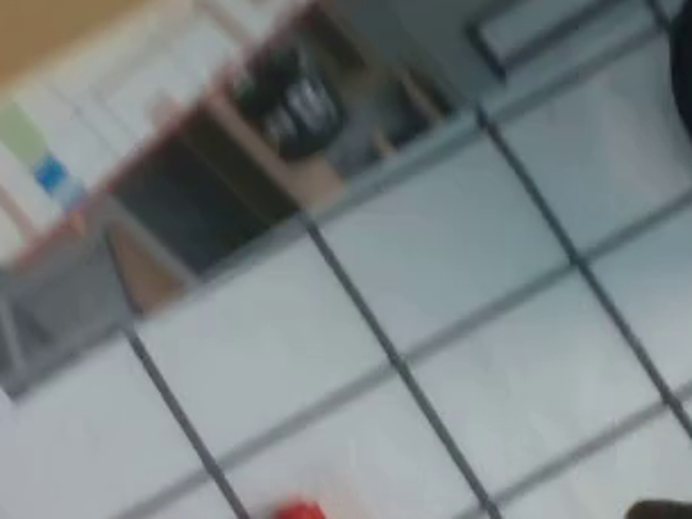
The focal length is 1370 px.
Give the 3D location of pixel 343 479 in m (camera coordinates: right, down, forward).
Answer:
(0.000, 0.049, 0.301)

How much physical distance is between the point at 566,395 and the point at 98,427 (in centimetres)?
10.4

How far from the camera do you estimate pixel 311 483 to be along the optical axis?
301 mm

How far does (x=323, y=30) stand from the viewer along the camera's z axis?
31.8 centimetres

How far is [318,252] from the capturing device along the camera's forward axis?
0.309 m

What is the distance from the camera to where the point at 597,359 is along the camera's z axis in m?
0.309

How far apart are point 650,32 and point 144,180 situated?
0.120 metres

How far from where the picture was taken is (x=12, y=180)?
290 millimetres

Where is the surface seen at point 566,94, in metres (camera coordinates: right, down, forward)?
(0.050, -0.038, 0.319)

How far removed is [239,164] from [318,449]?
6.7cm

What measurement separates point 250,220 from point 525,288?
63 millimetres

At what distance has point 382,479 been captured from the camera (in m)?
0.302

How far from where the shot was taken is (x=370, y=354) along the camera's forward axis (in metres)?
0.306

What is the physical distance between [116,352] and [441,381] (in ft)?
0.238

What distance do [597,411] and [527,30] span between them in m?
0.088

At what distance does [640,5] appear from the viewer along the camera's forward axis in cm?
32.2

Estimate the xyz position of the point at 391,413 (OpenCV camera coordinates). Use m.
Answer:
(0.010, 0.034, 0.304)

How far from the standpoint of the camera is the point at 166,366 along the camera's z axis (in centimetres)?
30.3
